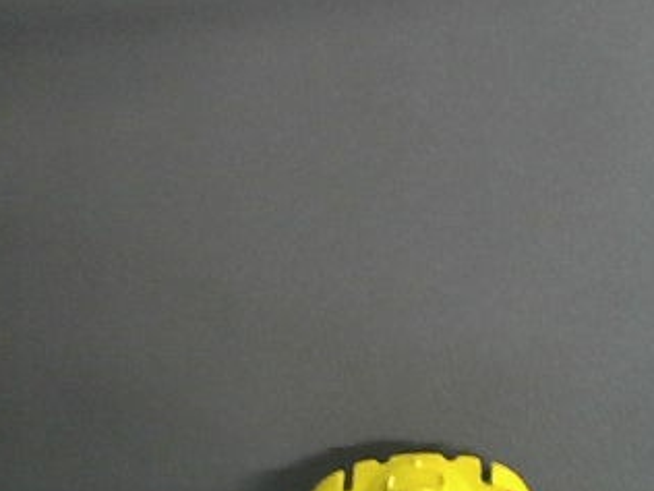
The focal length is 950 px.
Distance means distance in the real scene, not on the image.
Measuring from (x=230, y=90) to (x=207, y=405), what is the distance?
0.061m

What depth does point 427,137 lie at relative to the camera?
183mm

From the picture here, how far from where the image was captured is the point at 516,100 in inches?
7.15

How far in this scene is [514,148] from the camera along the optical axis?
181mm

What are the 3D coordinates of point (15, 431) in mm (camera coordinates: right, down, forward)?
(-59, 36, 191)

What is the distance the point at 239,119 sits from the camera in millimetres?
187

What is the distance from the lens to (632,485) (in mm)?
178

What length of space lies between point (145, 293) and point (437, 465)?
0.065m

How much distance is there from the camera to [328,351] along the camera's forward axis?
7.27 inches

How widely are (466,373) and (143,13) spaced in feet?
0.304

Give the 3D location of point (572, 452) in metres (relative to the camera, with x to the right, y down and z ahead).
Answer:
(0.047, 0.040, 0.180)

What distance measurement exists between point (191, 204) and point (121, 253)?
17 millimetres

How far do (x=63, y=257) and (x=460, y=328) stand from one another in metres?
0.077

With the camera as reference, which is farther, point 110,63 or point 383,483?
point 110,63

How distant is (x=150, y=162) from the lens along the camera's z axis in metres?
0.189

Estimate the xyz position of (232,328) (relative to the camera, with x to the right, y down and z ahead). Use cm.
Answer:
(-1.8, 1.6, 18.7)

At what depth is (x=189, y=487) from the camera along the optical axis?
18.8 centimetres

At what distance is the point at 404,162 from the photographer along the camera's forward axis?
7.23 inches

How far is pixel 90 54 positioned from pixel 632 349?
11.8 centimetres

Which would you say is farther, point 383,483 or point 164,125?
point 164,125
